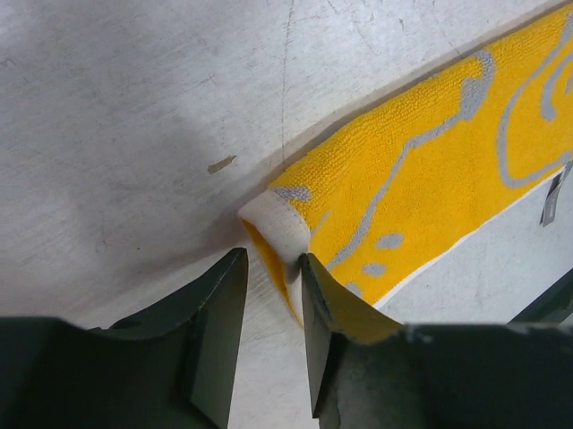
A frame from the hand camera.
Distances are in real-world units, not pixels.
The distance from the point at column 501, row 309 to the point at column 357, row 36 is 34 cm.
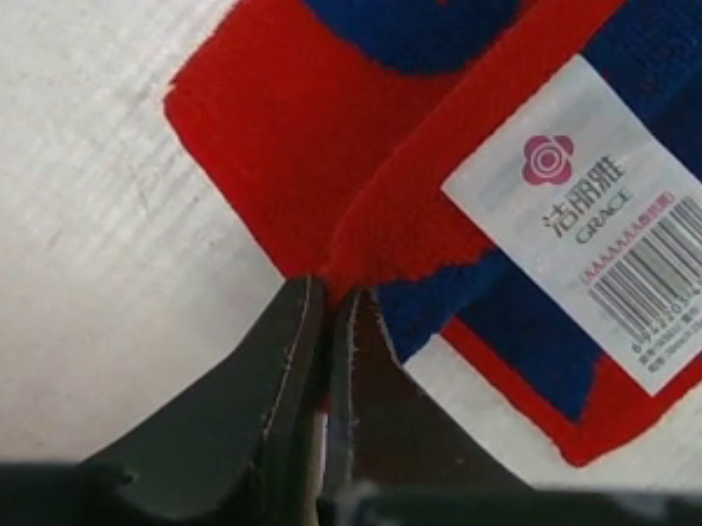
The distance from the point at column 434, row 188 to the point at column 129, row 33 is 9 cm.
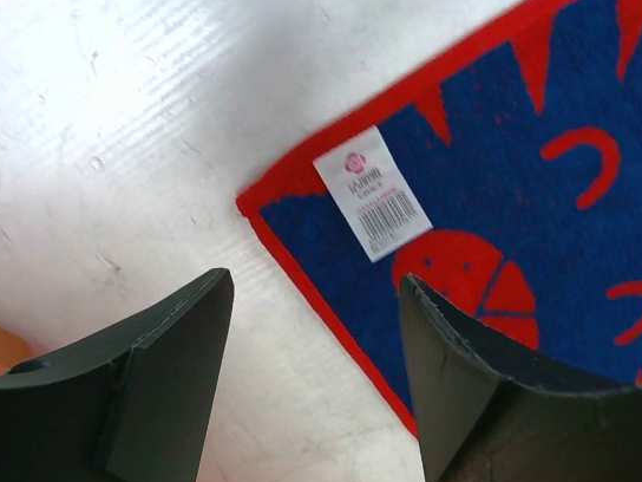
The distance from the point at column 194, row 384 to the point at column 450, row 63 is 15 cm.
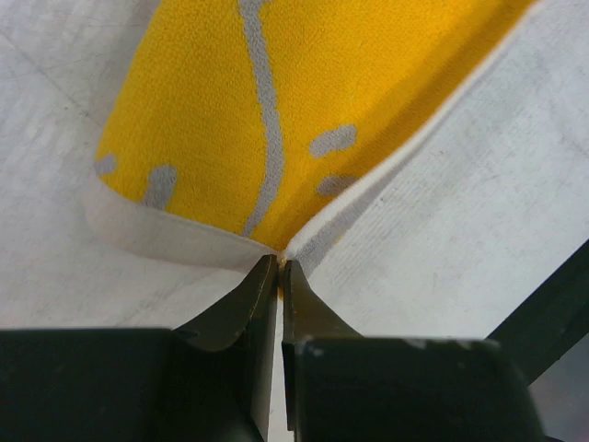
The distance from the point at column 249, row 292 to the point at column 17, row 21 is 10 cm.
